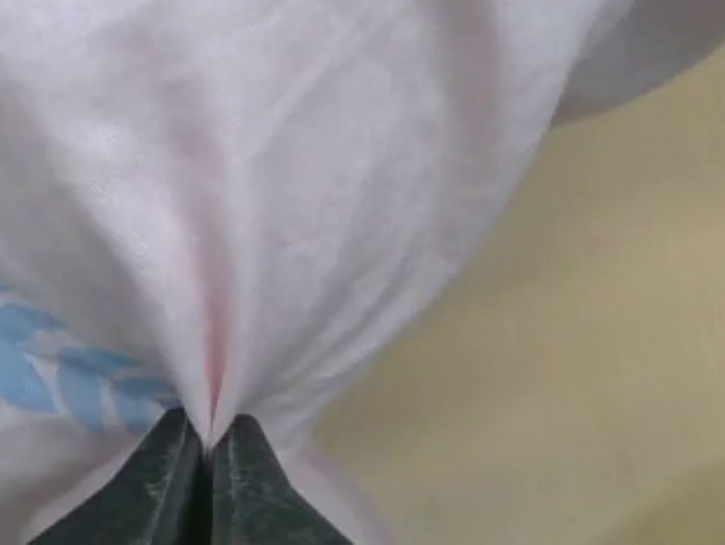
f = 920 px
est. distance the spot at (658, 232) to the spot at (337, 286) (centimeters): 25
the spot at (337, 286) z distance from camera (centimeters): 15
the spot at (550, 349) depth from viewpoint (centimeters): 34
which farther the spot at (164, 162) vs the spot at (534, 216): spot at (534, 216)
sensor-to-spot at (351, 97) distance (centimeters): 14
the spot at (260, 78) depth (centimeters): 13
